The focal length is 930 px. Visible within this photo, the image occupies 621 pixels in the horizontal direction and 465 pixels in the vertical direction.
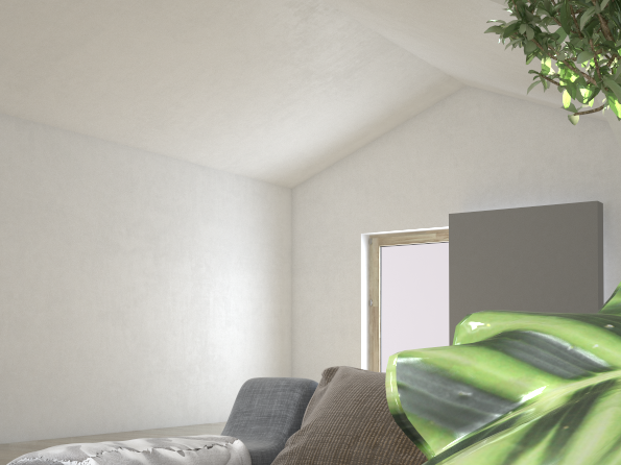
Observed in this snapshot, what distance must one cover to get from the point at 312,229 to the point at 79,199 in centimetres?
335

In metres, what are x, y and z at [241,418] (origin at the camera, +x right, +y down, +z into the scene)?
(-0.17, 0.45, 2.20)

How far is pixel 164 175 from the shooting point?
963 cm

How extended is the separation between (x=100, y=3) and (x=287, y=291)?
4.92m

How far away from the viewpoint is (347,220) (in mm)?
10983

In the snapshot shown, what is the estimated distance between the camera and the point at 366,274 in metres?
10.9

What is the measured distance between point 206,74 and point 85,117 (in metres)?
1.14

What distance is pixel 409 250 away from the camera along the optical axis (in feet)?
35.1

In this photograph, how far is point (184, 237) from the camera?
9.80 m

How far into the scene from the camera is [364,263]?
1088 cm

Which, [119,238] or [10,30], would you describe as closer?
[10,30]

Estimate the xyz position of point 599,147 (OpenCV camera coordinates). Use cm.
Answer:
(292, -86, 937)

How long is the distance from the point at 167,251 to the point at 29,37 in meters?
2.92

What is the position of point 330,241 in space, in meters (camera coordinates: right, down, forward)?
(0.24, 0.11, 11.08)

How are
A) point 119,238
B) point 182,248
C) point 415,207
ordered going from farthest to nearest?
point 415,207
point 182,248
point 119,238

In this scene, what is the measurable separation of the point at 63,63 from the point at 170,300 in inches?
111

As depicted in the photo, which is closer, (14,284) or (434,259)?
(14,284)

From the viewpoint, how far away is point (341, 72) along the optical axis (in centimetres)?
918

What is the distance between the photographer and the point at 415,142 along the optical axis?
1058 cm

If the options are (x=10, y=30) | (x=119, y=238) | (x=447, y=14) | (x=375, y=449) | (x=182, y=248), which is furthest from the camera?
(x=182, y=248)

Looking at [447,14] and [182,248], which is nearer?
[447,14]

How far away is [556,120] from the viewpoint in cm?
966

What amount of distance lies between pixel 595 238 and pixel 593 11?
23.7ft
